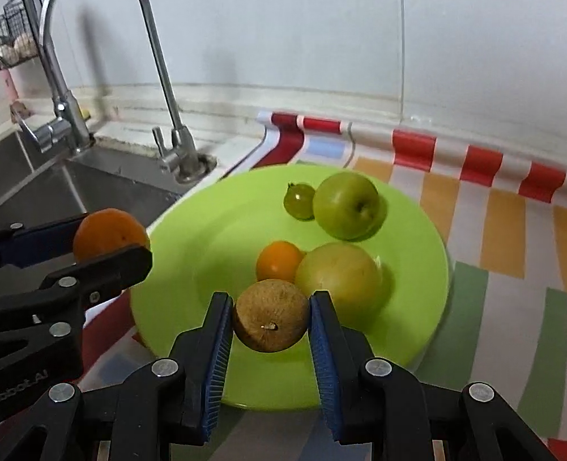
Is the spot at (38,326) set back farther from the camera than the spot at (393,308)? Nope.
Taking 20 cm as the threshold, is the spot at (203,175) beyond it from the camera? Yep.
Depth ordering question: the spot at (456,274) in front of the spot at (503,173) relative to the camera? Yep.
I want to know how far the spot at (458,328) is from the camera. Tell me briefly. The depth is 19.9 cm.
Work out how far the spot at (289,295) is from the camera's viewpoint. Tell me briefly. About 11.6 cm from the camera.
